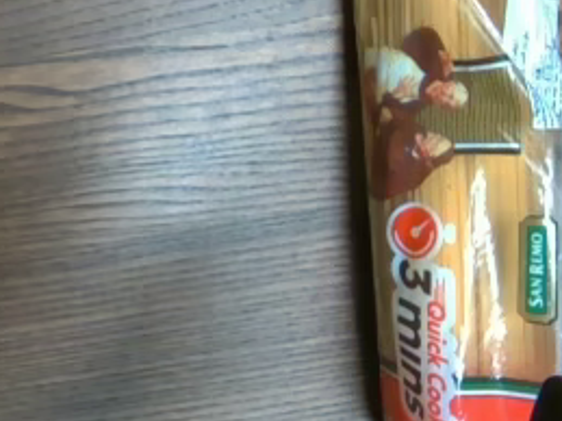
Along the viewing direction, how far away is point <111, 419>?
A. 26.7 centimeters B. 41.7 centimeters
A
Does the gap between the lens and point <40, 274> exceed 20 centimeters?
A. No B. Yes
B
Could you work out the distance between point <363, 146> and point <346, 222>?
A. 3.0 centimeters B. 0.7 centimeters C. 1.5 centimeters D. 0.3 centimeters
A
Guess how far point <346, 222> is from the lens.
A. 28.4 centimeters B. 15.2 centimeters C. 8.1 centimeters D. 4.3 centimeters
A
